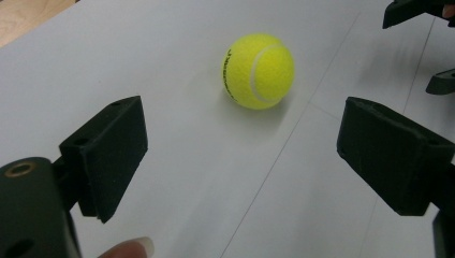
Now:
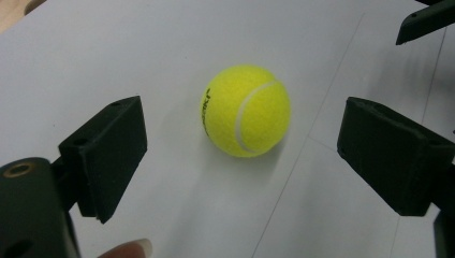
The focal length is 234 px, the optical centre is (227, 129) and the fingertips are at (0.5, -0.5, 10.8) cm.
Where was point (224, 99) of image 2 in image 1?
[243, 54]
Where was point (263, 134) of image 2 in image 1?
[272, 82]
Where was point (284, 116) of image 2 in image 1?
[290, 71]
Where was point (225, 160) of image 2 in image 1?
[239, 116]
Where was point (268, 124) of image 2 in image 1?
[277, 74]
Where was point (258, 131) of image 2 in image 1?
[268, 79]
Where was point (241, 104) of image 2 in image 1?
[256, 57]
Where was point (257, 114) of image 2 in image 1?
[267, 65]
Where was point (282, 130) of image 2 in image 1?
[288, 83]
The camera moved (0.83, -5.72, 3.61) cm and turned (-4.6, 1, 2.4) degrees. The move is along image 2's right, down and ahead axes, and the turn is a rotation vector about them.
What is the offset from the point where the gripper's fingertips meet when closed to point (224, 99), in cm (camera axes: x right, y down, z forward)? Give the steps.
In image 1: (243, 54)
Lens distortion: small
Without the rotation = (243, 54) rotated by (4.6, -1, -2.4) degrees = (236, 32)
Parallax in y = 32 - 99 = -67 px
Pixels from centre = 32 - 129 = -97 px
Depth = (focal length * move down - pixels from centre * move ahead) / parallax = (234 * (-5.72) - (-97) * 3.61) / (-67) = (-1338.48 - (-350.17)) / (-67) = -988.31 / (-67) = 14.8 cm
Right of the camera = (x - centre x) * depth / focal length = (224 - 227) * 14.8 / 234 = -0.2 cm
Down from the camera = (y - centre y) * depth / focal length = (99 - 129) * 14.8 / 234 = -1.9 cm
Offset = (right, down, depth) - fingertips = (-0.2, -1.9, 14.8) - (0.5, -0.5, 10.8) = (-0.7, -1.4, 4.0) cm
Is that point where the fingertips would close? no
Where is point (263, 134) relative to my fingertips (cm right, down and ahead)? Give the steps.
In image 1: (272, 82)
Lens distortion: small
Without the rotation = (272, 82) rotated by (4.6, -1, -2.4) degrees = (266, 60)
Parallax in y = 60 - 134 = -74 px
Pixels from centre = 60 - 129 = -69 px
Depth = (focal length * move down - pixels from centre * move ahead) / parallax = (234 * (-5.72) - (-69) * 3.61) / (-74) = (-1338.48 - (-249.09)) / (-74) = -1089.39 / (-74) = 14.7 cm
Right of the camera = (x - centre x) * depth / focal length = (263 - 227) * 14.7 / 234 = 2.3 cm
Down from the camera = (y - centre y) * depth / focal length = (134 - 129) * 14.7 / 234 = 0.3 cm
Offset = (right, down, depth) - fingertips = (2.3, 0.3, 14.7) - (0.5, -0.5, 10.8) = (1.8, 0.8, 3.9) cm
Is that point where the fingertips would close? no
